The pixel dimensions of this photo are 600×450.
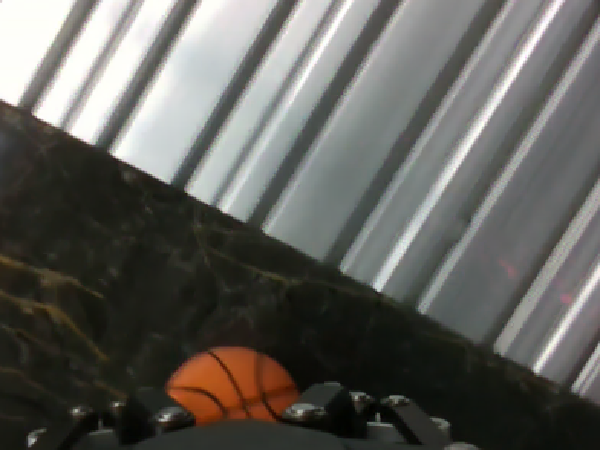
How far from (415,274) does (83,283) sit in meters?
0.15

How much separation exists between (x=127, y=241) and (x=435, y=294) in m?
0.14

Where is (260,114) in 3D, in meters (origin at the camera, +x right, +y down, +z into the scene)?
(-0.018, -0.051, 0.314)

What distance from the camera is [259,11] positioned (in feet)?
1.02

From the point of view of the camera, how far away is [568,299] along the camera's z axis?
0.32m

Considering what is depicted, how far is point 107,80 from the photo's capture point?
1.020 ft

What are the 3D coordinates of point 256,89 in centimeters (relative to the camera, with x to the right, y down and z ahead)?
(-2.0, -6.2, 31.3)

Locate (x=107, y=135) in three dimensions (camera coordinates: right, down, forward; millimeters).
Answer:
(-88, -41, 312)

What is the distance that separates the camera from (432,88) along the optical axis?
1.033 ft

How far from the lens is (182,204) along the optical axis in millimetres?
314

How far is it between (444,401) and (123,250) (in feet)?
0.53

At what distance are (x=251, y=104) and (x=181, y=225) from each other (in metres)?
0.06

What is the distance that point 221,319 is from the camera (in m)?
0.32

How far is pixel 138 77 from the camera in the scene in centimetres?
31.1

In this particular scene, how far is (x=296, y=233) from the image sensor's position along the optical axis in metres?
0.32

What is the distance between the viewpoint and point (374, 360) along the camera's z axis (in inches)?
12.61

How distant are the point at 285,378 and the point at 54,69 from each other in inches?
6.83

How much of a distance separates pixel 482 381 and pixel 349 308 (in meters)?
0.07
